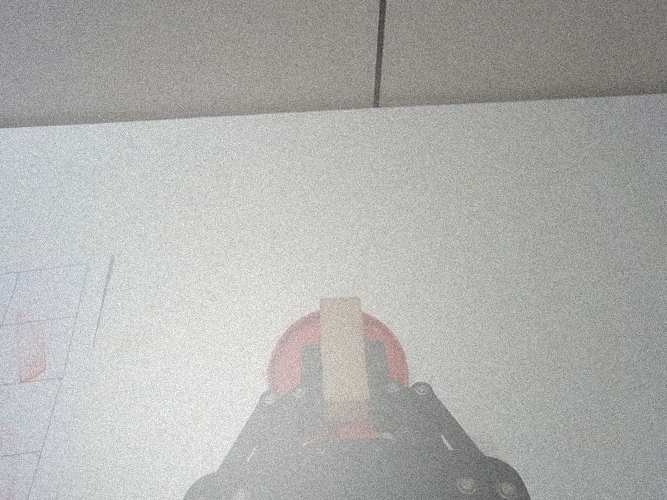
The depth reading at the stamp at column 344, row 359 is sixteen centimetres.
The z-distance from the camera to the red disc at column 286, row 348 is twenty centimetres.
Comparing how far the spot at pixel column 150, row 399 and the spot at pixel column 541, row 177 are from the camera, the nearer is the spot at pixel column 150, row 399.
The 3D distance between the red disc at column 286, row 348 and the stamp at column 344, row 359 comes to five centimetres.
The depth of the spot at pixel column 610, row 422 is nineteen centimetres.
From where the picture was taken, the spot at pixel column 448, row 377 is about twenty centimetres away.
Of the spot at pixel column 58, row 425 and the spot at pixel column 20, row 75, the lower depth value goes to the spot at pixel column 58, row 425.
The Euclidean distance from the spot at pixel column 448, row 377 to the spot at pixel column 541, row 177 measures fifteen centimetres.
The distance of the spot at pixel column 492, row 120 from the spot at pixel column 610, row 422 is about twenty-one centimetres.
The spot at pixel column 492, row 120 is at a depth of thirty centimetres.
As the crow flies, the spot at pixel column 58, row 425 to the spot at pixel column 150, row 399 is four centimetres.
